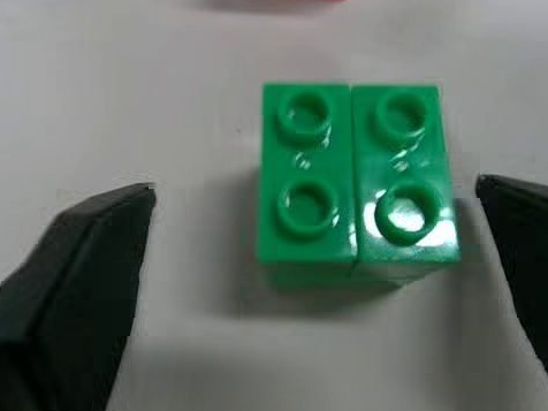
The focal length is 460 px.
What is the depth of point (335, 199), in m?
0.08
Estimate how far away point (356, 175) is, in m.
0.08
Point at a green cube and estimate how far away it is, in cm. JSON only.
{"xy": [406, 225], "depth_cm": 7.8}
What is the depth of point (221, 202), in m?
0.10
